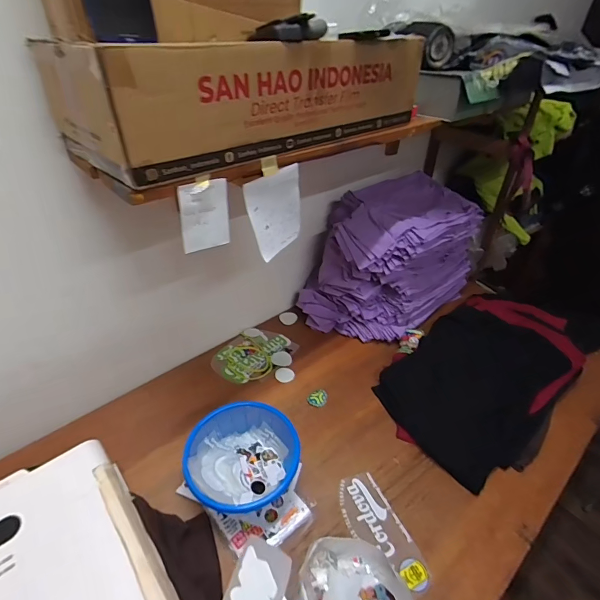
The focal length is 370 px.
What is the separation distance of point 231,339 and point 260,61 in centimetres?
84.0

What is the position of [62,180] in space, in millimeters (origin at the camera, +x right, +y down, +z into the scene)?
(-512, -258, 793)

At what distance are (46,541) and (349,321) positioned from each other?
88.6 centimetres

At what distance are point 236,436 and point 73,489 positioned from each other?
13.52 inches

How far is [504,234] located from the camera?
138.9 centimetres

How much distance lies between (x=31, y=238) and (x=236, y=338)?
1.993 feet

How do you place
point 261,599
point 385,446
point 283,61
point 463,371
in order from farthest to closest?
1. point 463,371
2. point 385,446
3. point 283,61
4. point 261,599

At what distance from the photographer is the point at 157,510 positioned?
0.753 m

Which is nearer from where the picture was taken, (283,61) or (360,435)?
(283,61)

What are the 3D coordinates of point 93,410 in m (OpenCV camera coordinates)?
(-0.573, 0.306, 1.021)

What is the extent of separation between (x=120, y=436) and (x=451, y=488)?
812mm

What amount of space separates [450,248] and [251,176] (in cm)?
76.0

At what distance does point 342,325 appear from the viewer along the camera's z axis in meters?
1.201

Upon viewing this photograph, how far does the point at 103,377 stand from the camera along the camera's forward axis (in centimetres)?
99.3

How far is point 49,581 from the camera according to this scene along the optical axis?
0.550 metres

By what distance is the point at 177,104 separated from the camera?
46.4 centimetres

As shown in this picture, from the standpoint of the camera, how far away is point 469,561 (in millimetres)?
734

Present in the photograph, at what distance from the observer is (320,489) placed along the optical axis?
82.2cm

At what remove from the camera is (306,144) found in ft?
2.081

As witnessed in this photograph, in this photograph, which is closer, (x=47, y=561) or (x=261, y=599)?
(x=261, y=599)

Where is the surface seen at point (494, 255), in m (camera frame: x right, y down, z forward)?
(0.773, -0.178, 1.462)

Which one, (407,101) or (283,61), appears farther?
(407,101)

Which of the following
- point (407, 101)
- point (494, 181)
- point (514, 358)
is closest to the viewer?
point (407, 101)
